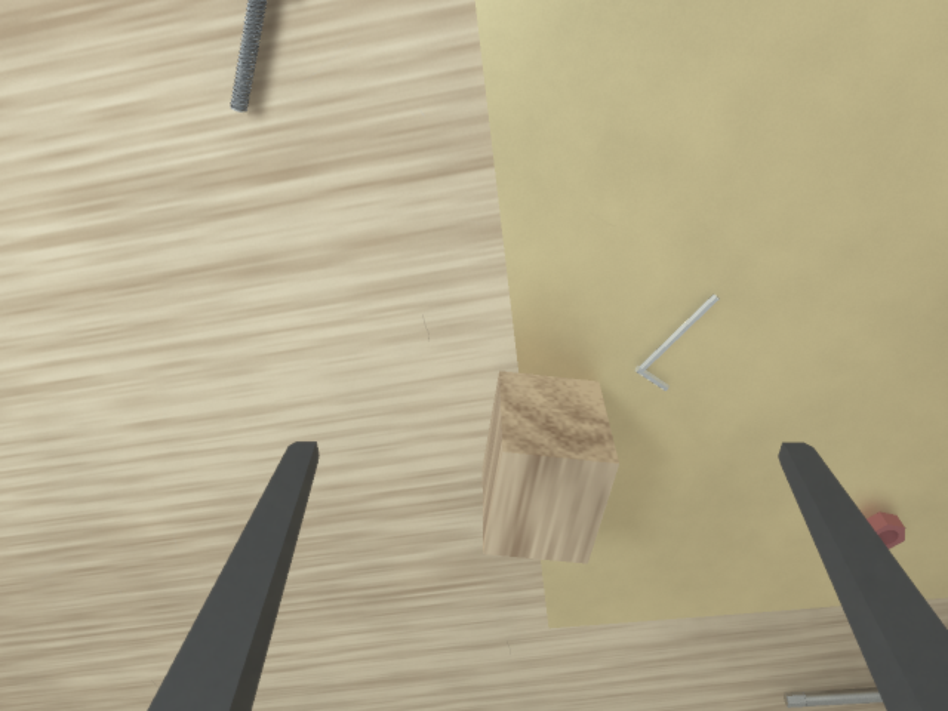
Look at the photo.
(1) Left or right: which way must the jaws travel to line up with the screwdriver?
Solution: Right.
(2) Robot self-check: advance 9.9cm in gripper direction; still short of the nut? Return a boolean.
Solution: True
(3) Check whether the bolt lies right of the TCP. Return a boolean.
Solution: False
(4) lateral delta fingertips to the nut
Solution: 17.8cm right.
(5) Do I correct left or right to get aligned with the hex key?
Solution: Right.
(6) What is the separation between the fingertips and the block?
Solution: 12.0cm.
(7) How much more must the gripper move forward for its fingers to be level with the bolt?
Solution: 13.0cm.
(8) how far do I still have to push forward to be even with point (219, 422)
Solution: 13.1cm.
